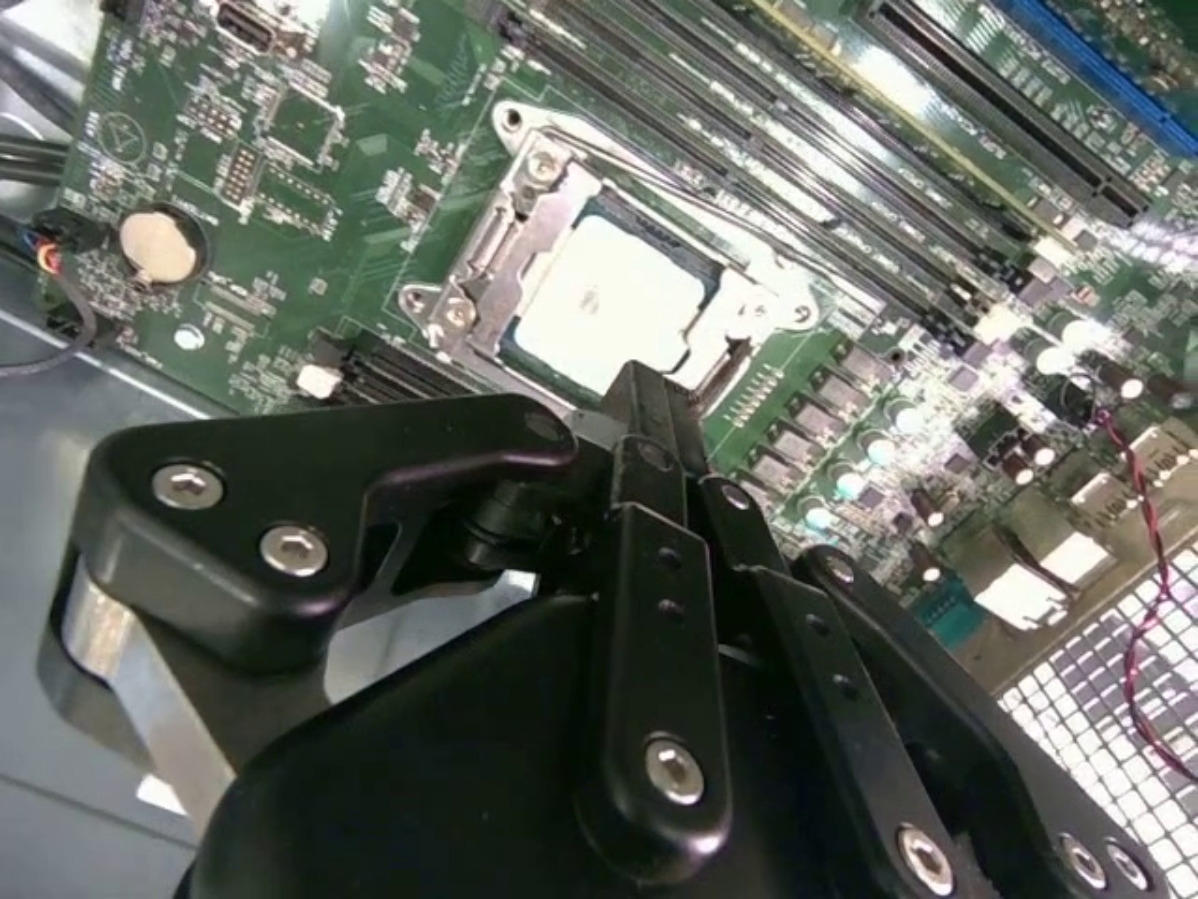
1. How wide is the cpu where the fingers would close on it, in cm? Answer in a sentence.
From the image, the width of the cpu is estimated at 4.5 cm.
